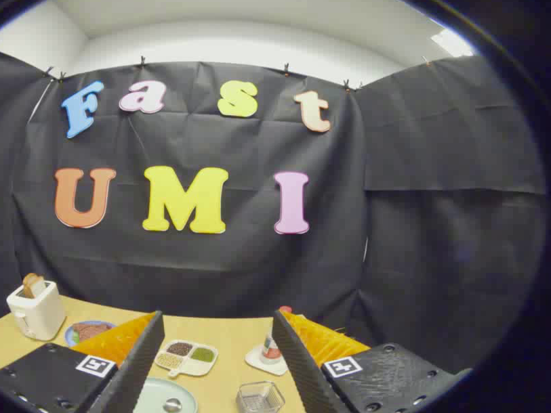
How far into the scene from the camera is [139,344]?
7.2 cm

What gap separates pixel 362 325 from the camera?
2.975ft

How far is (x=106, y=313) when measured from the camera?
521mm

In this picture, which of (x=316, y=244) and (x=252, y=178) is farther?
(x=316, y=244)

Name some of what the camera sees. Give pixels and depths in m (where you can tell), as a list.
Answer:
- pale green plate (178, 395)
- white toaster (36, 311)
- small see-through holder (259, 400)
- white coaster (268, 367): 0.441 m

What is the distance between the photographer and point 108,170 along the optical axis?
2.272 feet

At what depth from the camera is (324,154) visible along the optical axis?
1.002 meters

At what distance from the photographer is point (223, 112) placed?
86.8 cm

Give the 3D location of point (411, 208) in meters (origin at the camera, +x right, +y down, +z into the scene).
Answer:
(0.616, -0.002, 0.828)

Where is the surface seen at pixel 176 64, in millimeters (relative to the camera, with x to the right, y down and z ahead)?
(-429, -837, 780)

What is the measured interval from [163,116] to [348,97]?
0.994 metres

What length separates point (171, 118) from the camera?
796mm

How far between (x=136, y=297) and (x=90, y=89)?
120.3cm

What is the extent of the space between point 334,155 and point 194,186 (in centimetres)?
68.2

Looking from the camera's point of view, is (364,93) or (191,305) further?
(364,93)

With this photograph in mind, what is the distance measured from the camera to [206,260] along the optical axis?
824mm

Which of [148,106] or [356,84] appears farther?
[356,84]

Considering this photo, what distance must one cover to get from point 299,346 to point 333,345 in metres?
0.019
